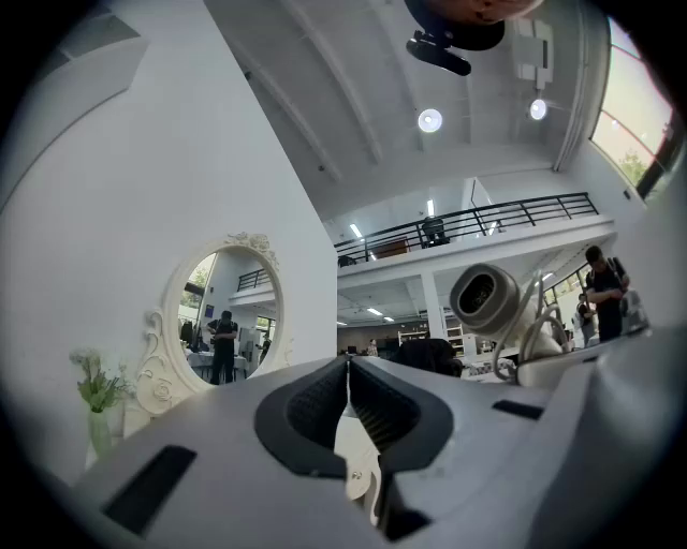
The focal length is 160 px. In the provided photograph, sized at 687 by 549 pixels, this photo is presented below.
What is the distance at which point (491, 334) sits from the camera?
108 mm

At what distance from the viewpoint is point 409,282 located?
11.731 feet

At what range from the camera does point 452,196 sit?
171.69 inches

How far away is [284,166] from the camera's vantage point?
3.408 ft

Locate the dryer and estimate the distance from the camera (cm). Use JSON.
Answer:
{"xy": [488, 298], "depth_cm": 11.0}

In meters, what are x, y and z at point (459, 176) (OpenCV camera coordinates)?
(3.349, -2.935, 3.716)

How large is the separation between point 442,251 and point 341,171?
3.571 m

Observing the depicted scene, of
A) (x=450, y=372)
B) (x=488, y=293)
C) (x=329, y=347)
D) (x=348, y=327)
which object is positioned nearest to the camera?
(x=488, y=293)

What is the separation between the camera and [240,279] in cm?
65.3

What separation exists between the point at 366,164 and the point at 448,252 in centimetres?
332.0

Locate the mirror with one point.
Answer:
[220,321]

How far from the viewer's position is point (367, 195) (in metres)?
4.679

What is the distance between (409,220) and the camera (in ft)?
17.107

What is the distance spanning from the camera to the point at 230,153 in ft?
1.876

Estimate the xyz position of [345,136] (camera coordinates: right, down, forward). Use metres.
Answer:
(-0.027, -3.703, 3.496)

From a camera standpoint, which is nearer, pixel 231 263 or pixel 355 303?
pixel 231 263

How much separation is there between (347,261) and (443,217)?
8.422ft

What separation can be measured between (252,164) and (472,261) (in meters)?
3.360

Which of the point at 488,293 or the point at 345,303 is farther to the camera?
the point at 345,303
